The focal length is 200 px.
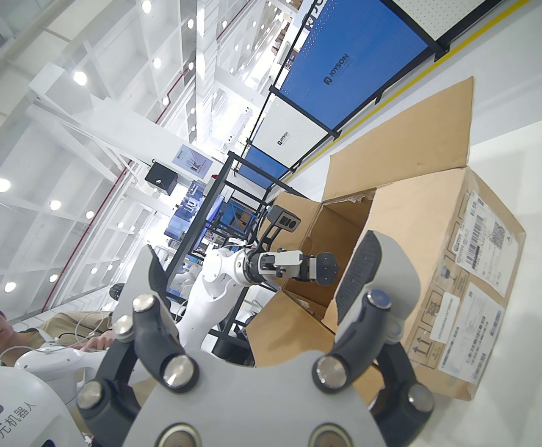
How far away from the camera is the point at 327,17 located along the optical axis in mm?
1748

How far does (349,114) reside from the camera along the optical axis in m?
2.633

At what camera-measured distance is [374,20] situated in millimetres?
1613

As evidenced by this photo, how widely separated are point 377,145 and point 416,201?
156 mm

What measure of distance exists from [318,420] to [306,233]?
1.491 feet

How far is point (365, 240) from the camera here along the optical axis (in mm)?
100

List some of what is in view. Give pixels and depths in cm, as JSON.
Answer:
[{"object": "box", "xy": [407, 238], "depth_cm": 24.2}]

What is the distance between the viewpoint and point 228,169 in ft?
3.384

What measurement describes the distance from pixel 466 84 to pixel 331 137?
3.176 meters

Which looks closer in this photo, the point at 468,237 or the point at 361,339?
the point at 361,339

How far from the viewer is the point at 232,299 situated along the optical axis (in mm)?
436

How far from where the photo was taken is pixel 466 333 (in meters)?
0.204

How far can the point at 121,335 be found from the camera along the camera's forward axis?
0.072m

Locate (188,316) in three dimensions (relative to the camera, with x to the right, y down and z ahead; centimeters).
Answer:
(-15.7, 19.7, 43.9)

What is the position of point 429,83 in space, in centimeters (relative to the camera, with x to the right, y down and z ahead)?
(143.1, -121.1, 157.9)

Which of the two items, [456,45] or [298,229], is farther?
[456,45]

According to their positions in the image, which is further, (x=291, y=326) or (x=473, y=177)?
(x=291, y=326)

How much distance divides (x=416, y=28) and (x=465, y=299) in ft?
8.140
